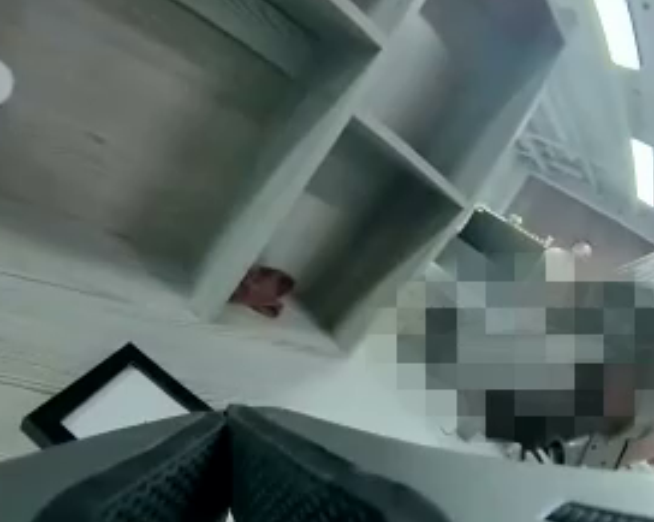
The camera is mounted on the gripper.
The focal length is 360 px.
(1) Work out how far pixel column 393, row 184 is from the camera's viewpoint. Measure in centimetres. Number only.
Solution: 59.3
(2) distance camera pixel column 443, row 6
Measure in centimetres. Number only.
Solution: 45.6
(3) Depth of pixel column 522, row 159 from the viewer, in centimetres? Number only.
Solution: 486.9
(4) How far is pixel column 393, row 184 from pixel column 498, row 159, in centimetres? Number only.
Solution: 16.7
